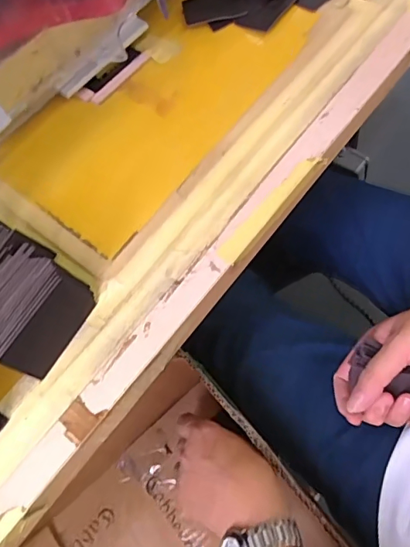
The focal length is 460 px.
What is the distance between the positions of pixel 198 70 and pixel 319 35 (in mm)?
105

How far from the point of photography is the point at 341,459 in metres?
0.444

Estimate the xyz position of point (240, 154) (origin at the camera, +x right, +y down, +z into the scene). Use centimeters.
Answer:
(2.7, -8.9, 33.3)

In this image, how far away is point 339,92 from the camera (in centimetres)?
34.1

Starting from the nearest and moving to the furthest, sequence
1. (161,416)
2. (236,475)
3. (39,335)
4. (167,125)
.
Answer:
1. (39,335)
2. (167,125)
3. (236,475)
4. (161,416)

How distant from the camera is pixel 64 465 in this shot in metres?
0.291

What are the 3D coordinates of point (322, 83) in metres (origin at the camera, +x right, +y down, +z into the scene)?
(0.093, -0.151, 0.344)

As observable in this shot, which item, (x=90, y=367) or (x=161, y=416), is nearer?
(x=90, y=367)

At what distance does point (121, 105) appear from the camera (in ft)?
1.218

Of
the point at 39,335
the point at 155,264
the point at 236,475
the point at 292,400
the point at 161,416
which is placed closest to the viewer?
the point at 39,335

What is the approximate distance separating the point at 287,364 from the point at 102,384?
261 millimetres

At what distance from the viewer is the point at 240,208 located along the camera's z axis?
324 millimetres

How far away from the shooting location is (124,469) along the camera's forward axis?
22.69 inches

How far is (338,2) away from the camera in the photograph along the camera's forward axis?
0.368 metres

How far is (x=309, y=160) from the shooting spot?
0.327 meters

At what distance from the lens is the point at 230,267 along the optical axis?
0.312 meters

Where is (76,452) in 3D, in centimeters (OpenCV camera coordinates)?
(-7.1, 10.1, 29.2)

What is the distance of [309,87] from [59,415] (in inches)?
11.29

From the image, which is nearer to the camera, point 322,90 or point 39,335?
point 39,335

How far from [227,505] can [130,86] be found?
36.4 cm

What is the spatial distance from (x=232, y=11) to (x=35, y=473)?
371mm

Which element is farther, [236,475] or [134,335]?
[236,475]

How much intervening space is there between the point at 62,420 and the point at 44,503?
0.145 ft
